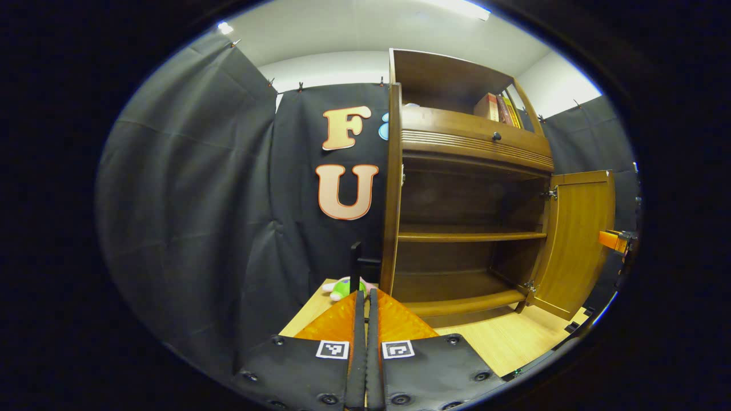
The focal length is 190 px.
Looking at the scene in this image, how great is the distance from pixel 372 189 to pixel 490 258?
760mm

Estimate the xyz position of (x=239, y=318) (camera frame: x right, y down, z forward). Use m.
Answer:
(-0.599, 0.601, 0.547)

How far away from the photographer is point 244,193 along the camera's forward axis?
0.708 meters

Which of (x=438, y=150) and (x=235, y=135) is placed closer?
(x=438, y=150)

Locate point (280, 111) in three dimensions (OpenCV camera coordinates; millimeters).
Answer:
(-533, -683, 913)

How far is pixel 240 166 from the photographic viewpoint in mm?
655

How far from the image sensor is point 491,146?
391mm

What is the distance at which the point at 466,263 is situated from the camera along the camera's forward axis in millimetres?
776

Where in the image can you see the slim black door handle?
[356, 265]

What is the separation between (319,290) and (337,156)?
0.798 metres

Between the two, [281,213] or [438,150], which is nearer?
[438,150]

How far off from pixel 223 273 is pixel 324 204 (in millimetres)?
653

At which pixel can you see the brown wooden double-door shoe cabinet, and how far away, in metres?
(474,142), 0.393 metres

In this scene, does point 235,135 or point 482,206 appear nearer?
point 235,135

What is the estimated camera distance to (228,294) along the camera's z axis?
0.542m

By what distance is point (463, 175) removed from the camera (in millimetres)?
704

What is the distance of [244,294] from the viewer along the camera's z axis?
64.1 cm

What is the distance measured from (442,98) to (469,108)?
17.3 centimetres

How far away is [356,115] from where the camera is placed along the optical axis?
3.052ft
